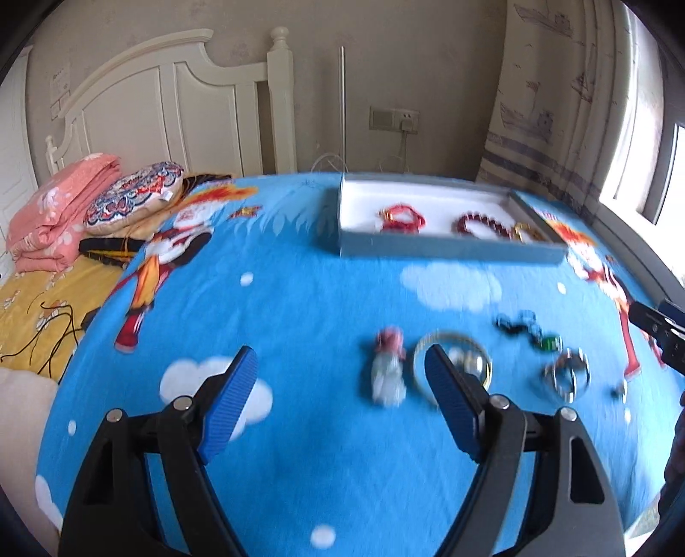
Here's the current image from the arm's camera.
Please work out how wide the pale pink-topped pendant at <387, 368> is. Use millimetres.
Best guess: 20 mm.
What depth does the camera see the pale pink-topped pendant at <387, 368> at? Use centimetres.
It's about 15.9 cm away.
